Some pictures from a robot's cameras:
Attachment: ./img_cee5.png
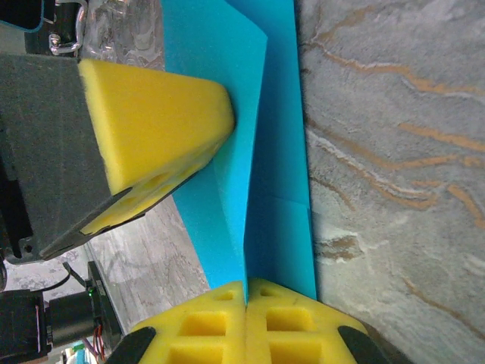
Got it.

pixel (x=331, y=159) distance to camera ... 0.073 m.
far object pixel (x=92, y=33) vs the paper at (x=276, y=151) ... Pixel (x=92, y=33).
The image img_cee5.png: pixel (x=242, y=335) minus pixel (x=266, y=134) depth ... -0.027 m.
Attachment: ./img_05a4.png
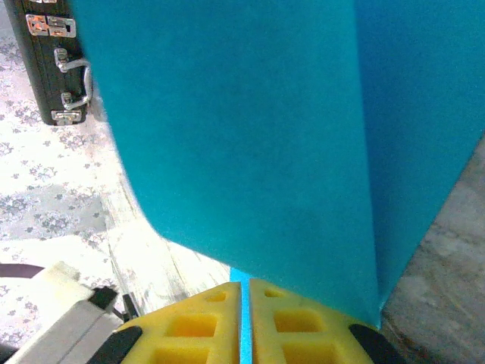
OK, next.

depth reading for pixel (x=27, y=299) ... 0.616 m.
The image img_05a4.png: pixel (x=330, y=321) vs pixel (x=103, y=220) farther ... Pixel (x=103, y=220).
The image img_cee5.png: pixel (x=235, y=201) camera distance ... 0.099 m.
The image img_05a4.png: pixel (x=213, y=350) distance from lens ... 0.057 m.
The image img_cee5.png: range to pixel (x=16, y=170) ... 0.084 m.
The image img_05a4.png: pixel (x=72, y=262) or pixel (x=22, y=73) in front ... Pixel (x=22, y=73).
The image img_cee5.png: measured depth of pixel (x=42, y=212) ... 0.083 m.
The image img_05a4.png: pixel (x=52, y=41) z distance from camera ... 0.313 m.
